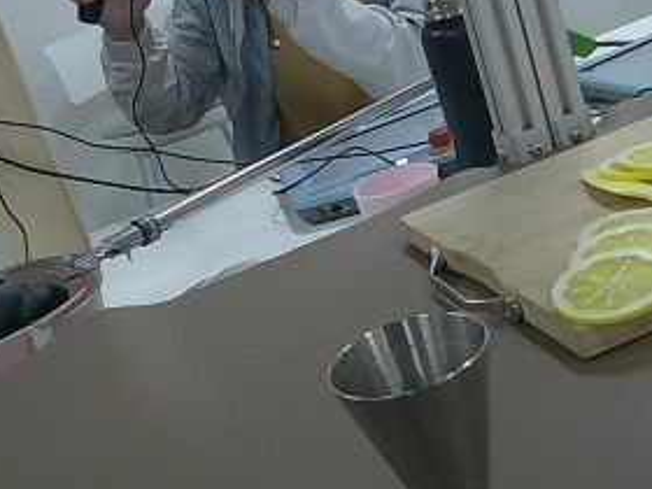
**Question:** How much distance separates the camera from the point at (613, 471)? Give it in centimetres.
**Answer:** About 42.2 cm.

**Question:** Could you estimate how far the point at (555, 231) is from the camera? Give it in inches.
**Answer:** About 24.1 in.

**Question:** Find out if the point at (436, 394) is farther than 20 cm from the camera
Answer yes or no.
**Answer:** Yes.

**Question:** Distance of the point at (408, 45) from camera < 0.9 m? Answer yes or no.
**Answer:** No.

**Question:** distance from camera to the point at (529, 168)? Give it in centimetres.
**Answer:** About 72.5 cm.

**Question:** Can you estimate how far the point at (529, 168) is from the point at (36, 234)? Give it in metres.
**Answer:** About 0.763 m.

